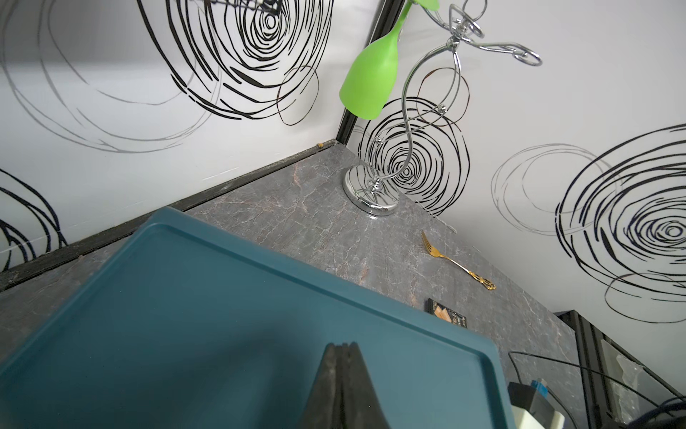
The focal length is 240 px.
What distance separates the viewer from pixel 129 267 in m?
0.116

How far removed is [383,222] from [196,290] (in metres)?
0.455

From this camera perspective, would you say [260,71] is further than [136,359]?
Yes

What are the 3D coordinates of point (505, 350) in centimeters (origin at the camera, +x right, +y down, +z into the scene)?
(30.1, 22.7, 43.7)

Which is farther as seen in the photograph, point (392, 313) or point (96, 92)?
point (96, 92)

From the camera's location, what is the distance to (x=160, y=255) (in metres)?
0.123

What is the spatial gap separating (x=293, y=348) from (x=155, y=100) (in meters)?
0.350

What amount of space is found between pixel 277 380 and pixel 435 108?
0.627 m

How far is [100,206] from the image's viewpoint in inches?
12.73

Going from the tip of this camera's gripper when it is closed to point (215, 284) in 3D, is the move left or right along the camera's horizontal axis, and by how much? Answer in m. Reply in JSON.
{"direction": "left", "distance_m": 0.063}

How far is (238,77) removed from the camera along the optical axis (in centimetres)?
37.6

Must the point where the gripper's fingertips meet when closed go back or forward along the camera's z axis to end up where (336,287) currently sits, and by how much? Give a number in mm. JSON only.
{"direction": "forward", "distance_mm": 36}

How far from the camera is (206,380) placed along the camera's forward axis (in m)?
0.099

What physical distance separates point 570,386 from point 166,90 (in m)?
0.799

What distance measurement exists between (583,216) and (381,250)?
1.418 feet

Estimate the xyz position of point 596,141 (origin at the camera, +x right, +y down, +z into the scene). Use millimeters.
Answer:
(476, -133, 446)

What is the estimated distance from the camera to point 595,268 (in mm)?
524

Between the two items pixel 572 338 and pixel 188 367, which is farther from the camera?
pixel 572 338

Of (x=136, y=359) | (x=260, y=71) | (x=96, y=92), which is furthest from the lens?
(x=260, y=71)

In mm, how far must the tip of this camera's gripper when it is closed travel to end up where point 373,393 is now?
31

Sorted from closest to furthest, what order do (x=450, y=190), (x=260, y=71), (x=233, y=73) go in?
1. (x=233, y=73)
2. (x=260, y=71)
3. (x=450, y=190)

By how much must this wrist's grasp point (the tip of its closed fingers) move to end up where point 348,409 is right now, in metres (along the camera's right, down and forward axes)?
(0.002, -0.005, -0.034)

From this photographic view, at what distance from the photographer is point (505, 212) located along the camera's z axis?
583 mm

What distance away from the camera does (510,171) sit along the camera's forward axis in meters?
0.544

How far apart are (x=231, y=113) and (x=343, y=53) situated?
0.301 m

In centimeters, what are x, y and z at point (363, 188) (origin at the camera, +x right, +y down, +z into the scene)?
(5.4, -6.4, 56.5)

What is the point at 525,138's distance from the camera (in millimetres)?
504
